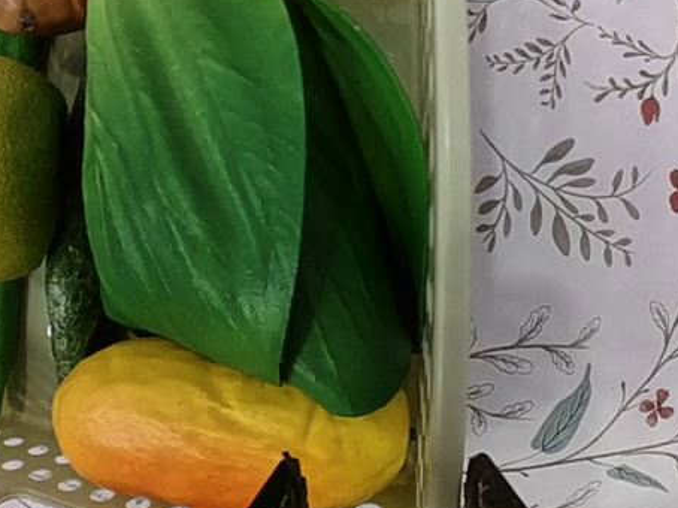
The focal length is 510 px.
Operator: Next: pixel x=239, y=9 or pixel x=598, y=428, which is closer to the camera?
Robot: Pixel x=239, y=9.
Operator: Could you estimate how far pixel x=193, y=504 is from the camera?
Robot: Around 13.1 cm.
Operator: How far does pixel x=244, y=163 sit from pixel x=435, y=438?
Robot: Around 6.4 cm.
Operator: What's the range from the camera to pixel x=327, y=299?
Robot: Around 11.4 cm.
Operator: does pixel x=244, y=163 sit further than 5 cm away from the lens
Answer yes or no.
Robot: Yes.
Operator: How far back from the lens is pixel x=305, y=311?
Robot: Around 11.3 cm.
Operator: What's the camera's distance to pixel x=435, y=438?
Robot: Around 8.6 cm.
